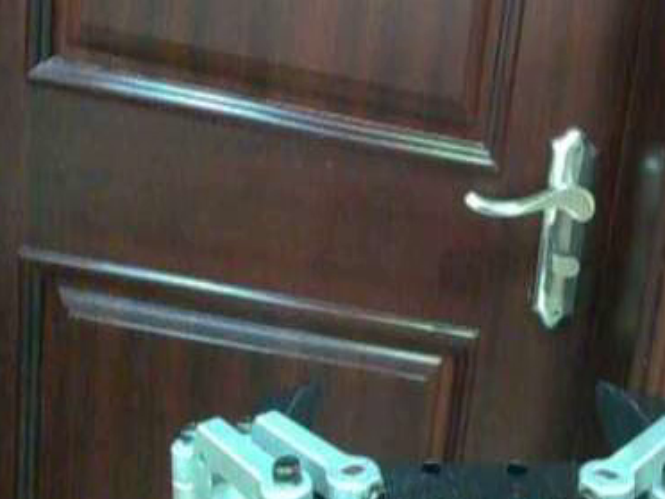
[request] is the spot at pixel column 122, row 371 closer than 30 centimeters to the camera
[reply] Nope
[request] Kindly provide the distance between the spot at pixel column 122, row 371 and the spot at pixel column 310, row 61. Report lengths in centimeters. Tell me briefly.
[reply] 28.4 centimeters or so.
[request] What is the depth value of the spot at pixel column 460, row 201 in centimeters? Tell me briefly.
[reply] 52.3 centimeters from the camera.
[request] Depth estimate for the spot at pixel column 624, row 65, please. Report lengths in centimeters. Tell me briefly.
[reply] About 48.3 centimeters.
